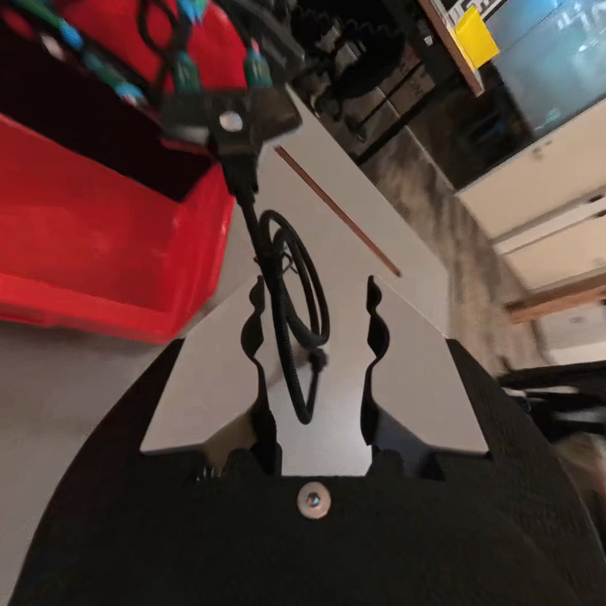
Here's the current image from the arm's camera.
Camera distance of pixel (21, 391)?
A. 12 cm
B. 18 cm
B
Which of pixel (213, 260) and pixel (80, 267) is at the greater distance from the camera?
A. pixel (213, 260)
B. pixel (80, 267)
B
Of pixel (47, 226) and pixel (535, 20), which sits deeper in the scene?
A. pixel (47, 226)
B. pixel (535, 20)
B
What's the camera's distance to pixel (419, 422)?
A. 7 cm
B. 15 cm
C. 22 cm
D. 10 cm
A
Looking at this photo, what's the depth of pixel (197, 174)?
A. 142 cm
B. 80 cm
C. 45 cm
D. 26 cm
D
